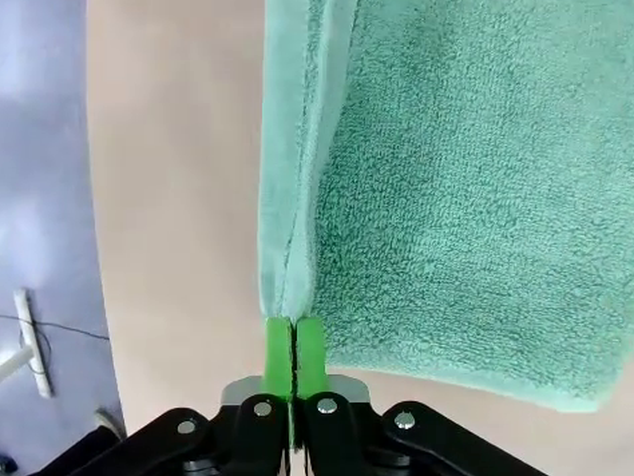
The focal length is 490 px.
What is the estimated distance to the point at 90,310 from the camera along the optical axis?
4.912 feet

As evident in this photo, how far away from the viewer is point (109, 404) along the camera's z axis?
1.660 metres

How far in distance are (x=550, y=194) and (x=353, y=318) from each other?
0.292 ft

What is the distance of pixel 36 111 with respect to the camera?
4.181 feet

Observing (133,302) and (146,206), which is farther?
(133,302)

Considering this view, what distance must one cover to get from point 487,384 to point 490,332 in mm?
23

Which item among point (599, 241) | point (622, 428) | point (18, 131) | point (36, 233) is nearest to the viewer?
point (599, 241)

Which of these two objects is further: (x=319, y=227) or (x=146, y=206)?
(x=146, y=206)

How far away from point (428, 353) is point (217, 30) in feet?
0.505

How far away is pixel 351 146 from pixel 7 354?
214.6 cm

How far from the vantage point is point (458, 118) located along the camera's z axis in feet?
0.525

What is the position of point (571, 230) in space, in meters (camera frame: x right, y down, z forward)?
(0.094, -0.002, 0.163)

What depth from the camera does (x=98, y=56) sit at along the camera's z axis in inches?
7.70

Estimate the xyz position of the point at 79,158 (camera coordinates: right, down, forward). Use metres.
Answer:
(-0.693, -0.229, 1.291)

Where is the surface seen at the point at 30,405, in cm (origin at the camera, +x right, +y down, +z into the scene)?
(-129.3, 78.0, 185.2)

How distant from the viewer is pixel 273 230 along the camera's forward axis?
18.3cm

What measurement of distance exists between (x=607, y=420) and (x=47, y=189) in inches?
61.02

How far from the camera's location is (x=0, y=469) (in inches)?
83.46

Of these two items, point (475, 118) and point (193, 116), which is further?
point (193, 116)

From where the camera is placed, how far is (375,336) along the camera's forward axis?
0.190 m

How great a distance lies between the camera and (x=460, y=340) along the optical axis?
18.3 centimetres

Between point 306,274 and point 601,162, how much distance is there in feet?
0.375

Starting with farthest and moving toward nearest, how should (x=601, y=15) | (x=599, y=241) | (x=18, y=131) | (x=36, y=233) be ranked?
(x=36, y=233), (x=18, y=131), (x=599, y=241), (x=601, y=15)
